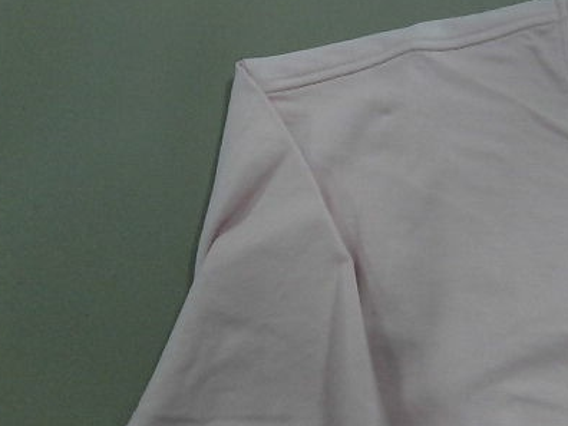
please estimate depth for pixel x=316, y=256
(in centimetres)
23.4

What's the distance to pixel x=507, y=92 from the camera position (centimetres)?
25.2

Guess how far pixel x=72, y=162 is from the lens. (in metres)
0.255

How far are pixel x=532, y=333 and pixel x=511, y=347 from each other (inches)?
0.4

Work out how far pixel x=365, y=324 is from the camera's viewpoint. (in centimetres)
22.5

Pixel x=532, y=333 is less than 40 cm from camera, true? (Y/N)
Y.

